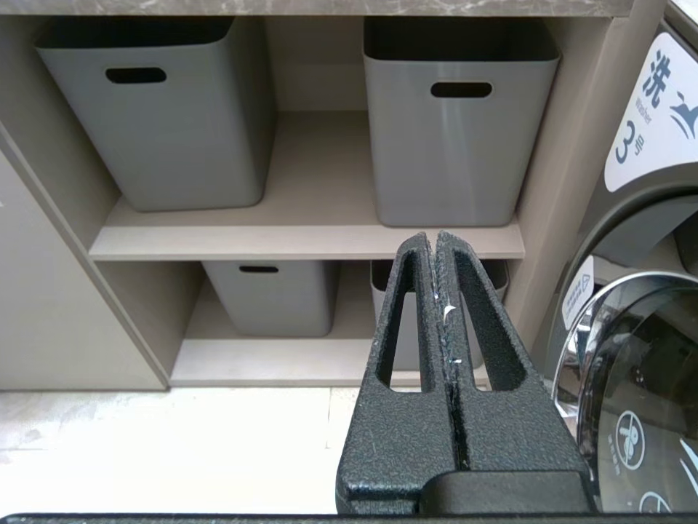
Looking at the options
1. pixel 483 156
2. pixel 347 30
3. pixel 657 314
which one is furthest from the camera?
pixel 347 30

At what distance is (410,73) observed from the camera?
1.958 ft

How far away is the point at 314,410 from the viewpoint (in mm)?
1079

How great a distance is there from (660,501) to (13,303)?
1.01 m

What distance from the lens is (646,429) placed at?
0.41 metres

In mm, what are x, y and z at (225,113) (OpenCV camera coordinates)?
(-180, -219, 723)

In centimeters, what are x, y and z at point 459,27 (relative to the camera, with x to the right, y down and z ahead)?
(18.1, -38.4, 76.7)

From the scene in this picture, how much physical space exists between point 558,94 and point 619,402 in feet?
1.26

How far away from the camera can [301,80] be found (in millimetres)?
1036

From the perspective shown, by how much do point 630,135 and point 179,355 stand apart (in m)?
1.03

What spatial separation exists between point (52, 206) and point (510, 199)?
27.19 inches

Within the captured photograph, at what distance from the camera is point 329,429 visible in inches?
41.26

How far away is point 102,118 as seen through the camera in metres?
0.73

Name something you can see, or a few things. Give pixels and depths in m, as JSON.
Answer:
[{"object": "grey storage bins", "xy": [462, 124], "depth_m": 0.646}]

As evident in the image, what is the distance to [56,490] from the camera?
100.3cm

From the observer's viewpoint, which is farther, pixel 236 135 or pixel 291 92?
pixel 291 92

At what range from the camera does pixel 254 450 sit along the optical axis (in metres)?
1.03
